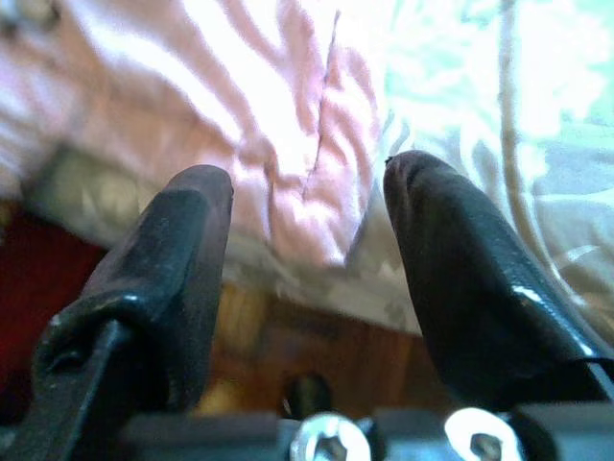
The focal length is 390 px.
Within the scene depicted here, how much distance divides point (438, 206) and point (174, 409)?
60 millimetres

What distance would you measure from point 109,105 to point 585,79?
1.156ft

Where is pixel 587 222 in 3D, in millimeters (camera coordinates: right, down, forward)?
(201, -3, 266)

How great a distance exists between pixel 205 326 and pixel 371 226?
22.0cm

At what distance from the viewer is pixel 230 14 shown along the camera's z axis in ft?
0.88

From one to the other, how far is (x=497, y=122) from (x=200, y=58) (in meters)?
0.22

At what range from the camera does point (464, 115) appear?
279mm

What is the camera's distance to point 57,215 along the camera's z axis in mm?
345

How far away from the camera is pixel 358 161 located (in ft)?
0.86

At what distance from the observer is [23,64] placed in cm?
26.8

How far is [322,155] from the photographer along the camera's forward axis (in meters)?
0.26

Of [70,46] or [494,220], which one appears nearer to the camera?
[494,220]

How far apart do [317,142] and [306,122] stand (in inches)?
0.66

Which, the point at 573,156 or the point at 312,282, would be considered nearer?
the point at 573,156

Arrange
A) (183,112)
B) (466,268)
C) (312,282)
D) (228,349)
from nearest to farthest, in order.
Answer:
1. (466,268)
2. (183,112)
3. (312,282)
4. (228,349)

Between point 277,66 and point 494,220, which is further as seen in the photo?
point 277,66

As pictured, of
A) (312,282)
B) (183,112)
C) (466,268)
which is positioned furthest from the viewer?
(312,282)

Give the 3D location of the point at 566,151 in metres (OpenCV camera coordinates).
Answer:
(0.191, -0.054, 0.273)

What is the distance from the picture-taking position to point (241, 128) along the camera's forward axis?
10.19 inches

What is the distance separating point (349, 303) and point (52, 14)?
1.050 ft

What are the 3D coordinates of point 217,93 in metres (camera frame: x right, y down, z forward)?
(-0.058, -0.090, 0.258)

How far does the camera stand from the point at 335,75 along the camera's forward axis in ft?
0.88

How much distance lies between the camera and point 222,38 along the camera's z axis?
0.864 ft
